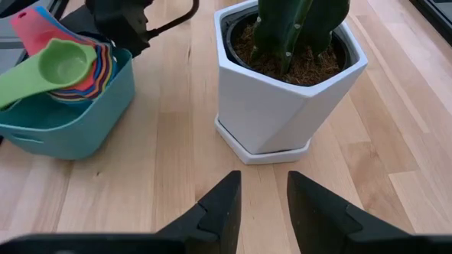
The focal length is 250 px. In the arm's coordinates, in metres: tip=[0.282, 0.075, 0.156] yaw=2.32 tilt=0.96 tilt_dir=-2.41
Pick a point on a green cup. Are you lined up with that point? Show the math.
Green cup: at (63, 59)
Spot straight below the gripper: (252, 249)
Gap right in the image ≈ -0.198 m
Gap up in the image ≈ 0.163 m
Image right, in the arm's axes = (cos(yaw), sin(yaw)) = (cos(2.32), sin(2.32)) = (-0.681, 0.732)
Image up, in the arm's axes = (-sin(yaw), cos(yaw)) = (-0.732, -0.681)
Move = gap right × image right + gap up × image up = -0.198 × (-0.681, 0.732) + 0.163 × (-0.732, -0.681) = (0.016, -0.256) m
Goal = tip + move = (0.282, 0.075) + (0.016, -0.256) = (0.298, -0.181) m
Distance to move = √(0.016² + (-0.256)²) = 0.256 m
Lined up (within 0.02 m)? 0.256 ≥ 0.02, so no
